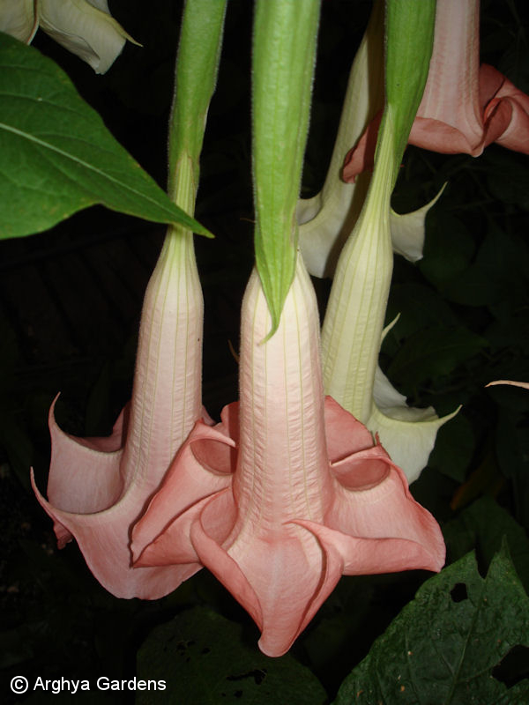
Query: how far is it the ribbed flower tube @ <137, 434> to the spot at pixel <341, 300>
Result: approx. 115 millimeters
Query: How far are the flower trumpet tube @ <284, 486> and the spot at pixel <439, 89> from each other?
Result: approx. 224 millimeters
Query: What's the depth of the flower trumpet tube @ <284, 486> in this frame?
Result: approx. 436 millimeters
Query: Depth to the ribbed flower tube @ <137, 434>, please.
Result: approx. 480 millimeters
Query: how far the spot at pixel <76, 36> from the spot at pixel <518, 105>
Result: approx. 224 millimeters
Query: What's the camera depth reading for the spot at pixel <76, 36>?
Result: approx. 458 millimeters
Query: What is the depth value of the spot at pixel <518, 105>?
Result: approx. 519 millimeters
